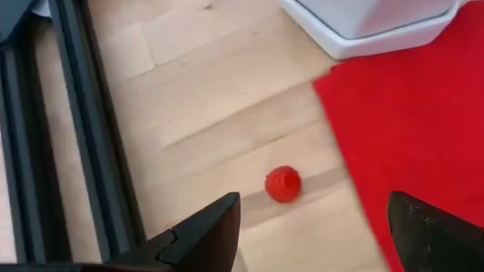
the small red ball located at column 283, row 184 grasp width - 0.022 m
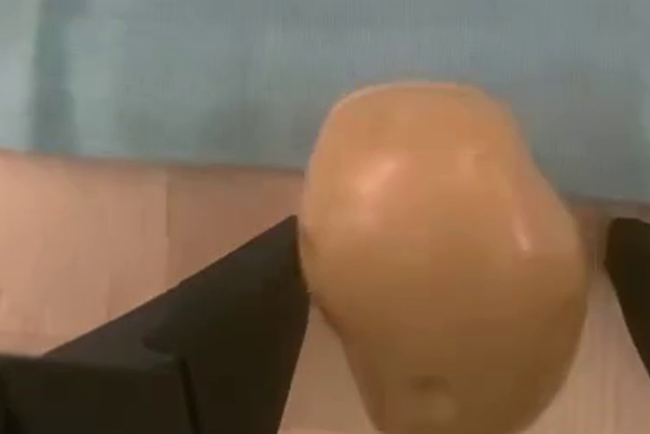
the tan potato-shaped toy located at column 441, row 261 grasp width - 0.044 m
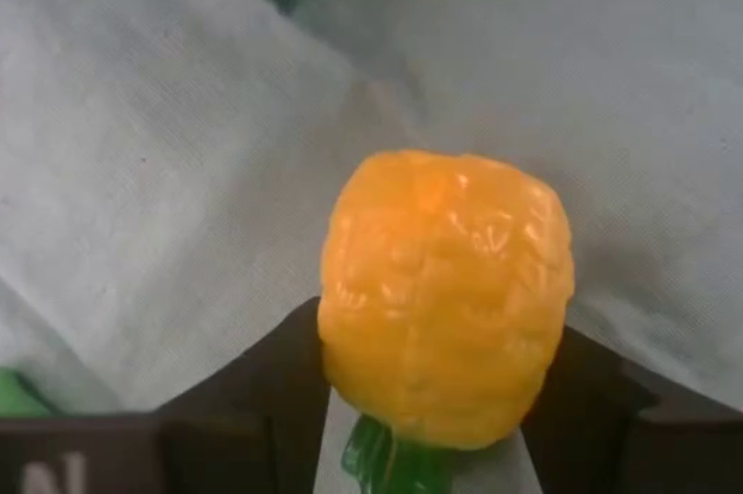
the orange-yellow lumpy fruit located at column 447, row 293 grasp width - 0.042 m
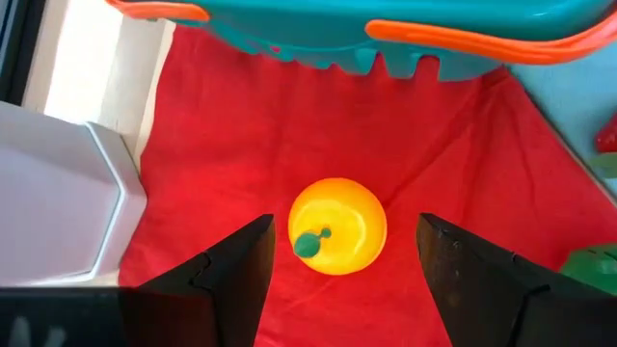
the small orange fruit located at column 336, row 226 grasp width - 0.050 m
